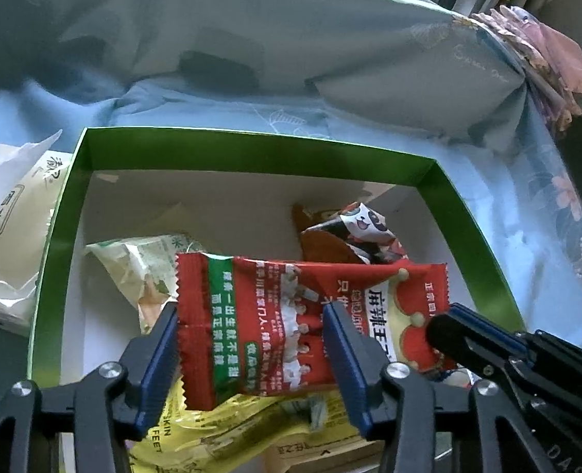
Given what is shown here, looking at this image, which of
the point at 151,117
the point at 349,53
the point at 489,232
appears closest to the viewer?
the point at 151,117

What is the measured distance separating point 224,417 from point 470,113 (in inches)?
23.41

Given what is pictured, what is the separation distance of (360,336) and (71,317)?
13.8cm

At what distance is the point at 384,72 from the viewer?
0.410 metres

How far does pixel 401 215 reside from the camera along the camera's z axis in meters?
0.286

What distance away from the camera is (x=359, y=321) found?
5.12 inches

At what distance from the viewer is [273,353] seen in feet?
0.349

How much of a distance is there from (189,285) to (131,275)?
2.80 inches

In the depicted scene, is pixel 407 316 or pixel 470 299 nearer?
pixel 407 316

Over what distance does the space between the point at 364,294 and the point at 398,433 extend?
0.079 metres

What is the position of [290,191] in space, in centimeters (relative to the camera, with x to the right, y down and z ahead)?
(0.0, -3.4, 23.6)

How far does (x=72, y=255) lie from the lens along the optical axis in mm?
138

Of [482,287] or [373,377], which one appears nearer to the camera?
[373,377]

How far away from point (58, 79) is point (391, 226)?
1.299 feet

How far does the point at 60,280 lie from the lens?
0.118 m

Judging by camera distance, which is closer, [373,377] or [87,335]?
[373,377]

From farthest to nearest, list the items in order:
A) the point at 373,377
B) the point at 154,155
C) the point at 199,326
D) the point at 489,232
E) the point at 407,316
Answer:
the point at 489,232, the point at 154,155, the point at 407,316, the point at 199,326, the point at 373,377

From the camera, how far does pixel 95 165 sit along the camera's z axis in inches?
6.64

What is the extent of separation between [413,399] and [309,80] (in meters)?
0.402

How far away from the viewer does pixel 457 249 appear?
0.228 meters

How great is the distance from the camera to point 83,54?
268 millimetres

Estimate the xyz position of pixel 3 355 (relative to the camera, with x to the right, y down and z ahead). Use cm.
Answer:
(-16.5, 7.2, 11.7)

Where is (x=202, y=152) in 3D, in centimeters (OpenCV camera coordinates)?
(-5.5, -5.3, 18.9)
